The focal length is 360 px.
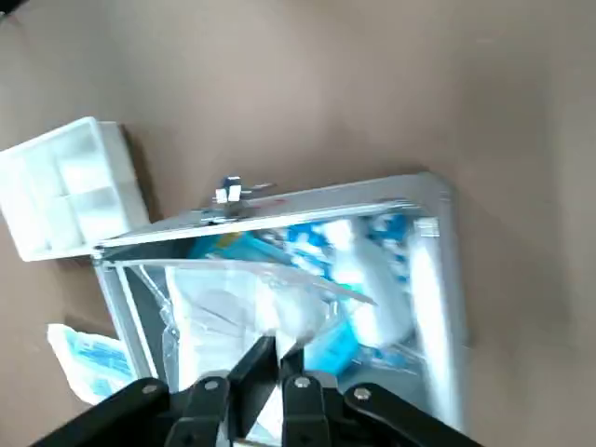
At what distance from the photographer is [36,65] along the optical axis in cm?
42.6

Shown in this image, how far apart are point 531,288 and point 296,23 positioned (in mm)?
270

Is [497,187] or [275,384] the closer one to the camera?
[275,384]

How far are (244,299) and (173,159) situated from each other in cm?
26.4

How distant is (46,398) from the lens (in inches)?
25.43

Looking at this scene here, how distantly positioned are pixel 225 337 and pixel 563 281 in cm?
24.0

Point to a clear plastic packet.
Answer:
[244, 303]

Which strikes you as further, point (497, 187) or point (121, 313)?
point (121, 313)

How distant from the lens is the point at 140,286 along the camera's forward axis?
11.71 inches

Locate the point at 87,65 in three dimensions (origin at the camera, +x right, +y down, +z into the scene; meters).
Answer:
(-0.232, -0.175, 0.392)

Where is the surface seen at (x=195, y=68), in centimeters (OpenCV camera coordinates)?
(-9.7, -14.6, 33.5)

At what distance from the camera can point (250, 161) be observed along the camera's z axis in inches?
13.21

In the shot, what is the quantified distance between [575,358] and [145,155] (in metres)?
0.427

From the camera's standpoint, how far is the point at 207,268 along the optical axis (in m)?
0.163

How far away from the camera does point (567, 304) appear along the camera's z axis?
256 mm

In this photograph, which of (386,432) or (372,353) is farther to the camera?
(372,353)

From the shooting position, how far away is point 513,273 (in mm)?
265

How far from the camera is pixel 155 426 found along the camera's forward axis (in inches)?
3.70
